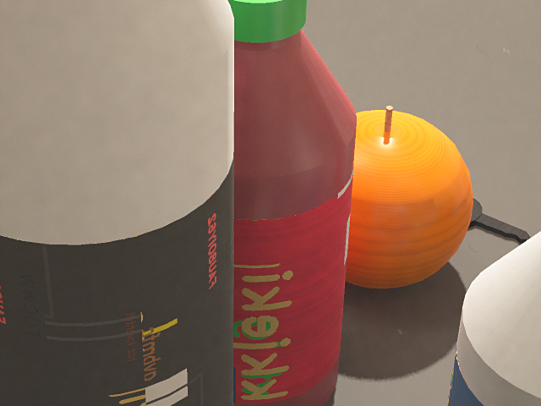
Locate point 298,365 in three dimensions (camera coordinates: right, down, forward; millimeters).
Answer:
(10, 55, 433)

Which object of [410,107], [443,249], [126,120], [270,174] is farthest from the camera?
[410,107]

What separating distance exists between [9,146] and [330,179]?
0.136m

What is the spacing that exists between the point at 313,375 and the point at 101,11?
20.7 cm

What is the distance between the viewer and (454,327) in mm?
492

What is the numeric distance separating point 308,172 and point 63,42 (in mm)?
130

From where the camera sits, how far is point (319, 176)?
0.387 meters

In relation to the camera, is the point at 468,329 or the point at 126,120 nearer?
the point at 126,120

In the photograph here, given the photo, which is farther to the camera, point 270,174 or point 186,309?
point 270,174

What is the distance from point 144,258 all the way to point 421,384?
194 mm

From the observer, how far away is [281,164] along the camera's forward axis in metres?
0.379

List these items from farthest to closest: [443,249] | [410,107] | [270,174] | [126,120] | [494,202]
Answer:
[410,107] → [494,202] → [443,249] → [270,174] → [126,120]

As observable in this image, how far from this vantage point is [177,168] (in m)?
0.292

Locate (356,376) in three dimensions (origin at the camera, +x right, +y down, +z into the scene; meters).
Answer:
(0.031, 0.064, 0.470)

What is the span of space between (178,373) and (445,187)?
174 millimetres

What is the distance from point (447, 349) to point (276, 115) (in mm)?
147

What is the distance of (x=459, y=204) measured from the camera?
0.478 metres

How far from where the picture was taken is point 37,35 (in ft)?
0.875

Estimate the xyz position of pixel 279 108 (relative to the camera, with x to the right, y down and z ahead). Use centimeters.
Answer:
(0.3, -2.8, 37.7)

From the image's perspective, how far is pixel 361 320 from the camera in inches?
19.43

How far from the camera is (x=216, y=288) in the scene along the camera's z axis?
330mm

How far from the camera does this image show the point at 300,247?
40.0cm

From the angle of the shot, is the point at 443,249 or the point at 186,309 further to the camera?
the point at 443,249
